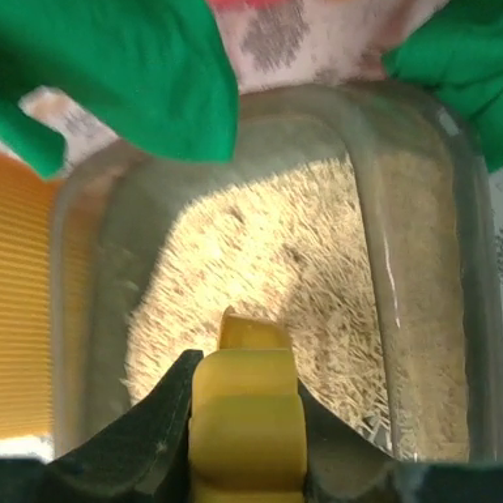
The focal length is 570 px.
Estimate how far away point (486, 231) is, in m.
0.23
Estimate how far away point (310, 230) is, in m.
0.34
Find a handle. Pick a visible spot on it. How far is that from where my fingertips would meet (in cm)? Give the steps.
Where the fingertips would meet: at (232, 365), depth ≈ 14.9 cm
Handle: at (247, 457), depth ≈ 8.4 cm
Forward = object depth - fingertip depth = 8.4 - 14.9 = -6.5 cm
Right of the fingertips ≈ 0.3 cm
Down from the fingertips ≈ 0.6 cm
Distance = sqrt(forward^2 + right^2 + down^2) = sqrt((-6.5)^2 + 0.3^2 + 0.6^2) = 6.5 cm
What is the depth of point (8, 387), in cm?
38.8
